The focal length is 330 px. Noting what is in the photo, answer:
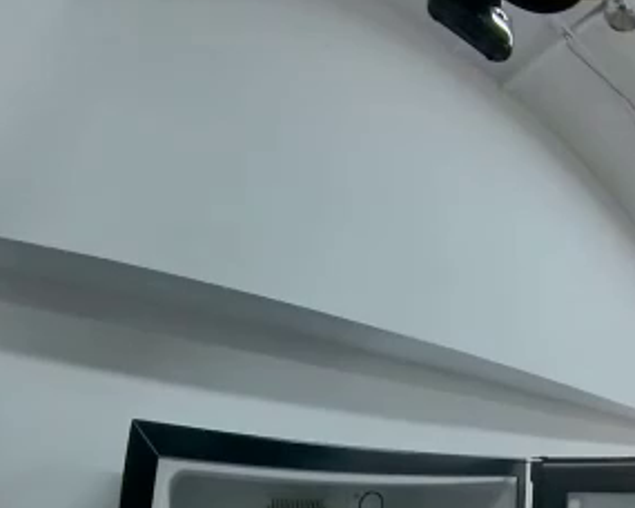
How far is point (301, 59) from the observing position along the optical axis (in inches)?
37.79

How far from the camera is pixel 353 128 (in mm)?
900

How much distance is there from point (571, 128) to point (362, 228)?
1.940 meters

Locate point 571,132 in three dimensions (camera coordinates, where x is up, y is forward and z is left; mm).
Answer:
(841, 1848, -1519)

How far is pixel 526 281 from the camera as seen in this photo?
3.231 ft

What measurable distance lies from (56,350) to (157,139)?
1.432 ft

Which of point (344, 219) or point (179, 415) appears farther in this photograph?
point (344, 219)

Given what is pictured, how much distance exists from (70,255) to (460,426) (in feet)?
3.220

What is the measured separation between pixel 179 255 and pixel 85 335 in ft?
0.808

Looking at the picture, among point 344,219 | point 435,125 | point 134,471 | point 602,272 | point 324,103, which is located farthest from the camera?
point 602,272

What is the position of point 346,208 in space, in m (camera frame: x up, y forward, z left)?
(0.100, 0.753, -0.062)

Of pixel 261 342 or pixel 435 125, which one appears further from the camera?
pixel 435 125

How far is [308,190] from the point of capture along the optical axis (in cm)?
73.0

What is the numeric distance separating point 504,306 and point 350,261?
0.506 m

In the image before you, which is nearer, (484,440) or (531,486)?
(531,486)

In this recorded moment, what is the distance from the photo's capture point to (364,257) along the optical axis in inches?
27.97

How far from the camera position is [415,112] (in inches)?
43.14

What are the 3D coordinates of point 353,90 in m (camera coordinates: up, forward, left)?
(0.479, 0.992, -0.100)

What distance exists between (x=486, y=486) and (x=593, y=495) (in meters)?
0.118

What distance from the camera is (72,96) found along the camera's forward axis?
60.5 centimetres

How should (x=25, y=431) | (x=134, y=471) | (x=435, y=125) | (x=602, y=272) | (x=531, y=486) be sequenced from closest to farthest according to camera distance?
(x=134, y=471) → (x=531, y=486) → (x=25, y=431) → (x=435, y=125) → (x=602, y=272)

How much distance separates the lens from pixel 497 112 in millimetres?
1488

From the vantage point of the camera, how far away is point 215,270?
0.557 meters
